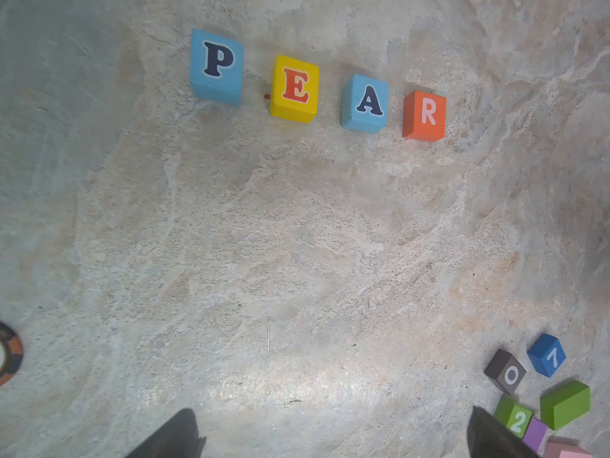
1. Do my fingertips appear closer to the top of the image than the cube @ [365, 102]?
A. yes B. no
B
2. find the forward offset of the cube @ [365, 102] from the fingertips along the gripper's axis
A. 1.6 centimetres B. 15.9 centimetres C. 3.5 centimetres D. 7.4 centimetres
B
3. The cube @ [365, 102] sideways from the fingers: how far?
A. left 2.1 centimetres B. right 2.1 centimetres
B
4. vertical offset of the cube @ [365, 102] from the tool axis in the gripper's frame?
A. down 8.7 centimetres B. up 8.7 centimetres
B
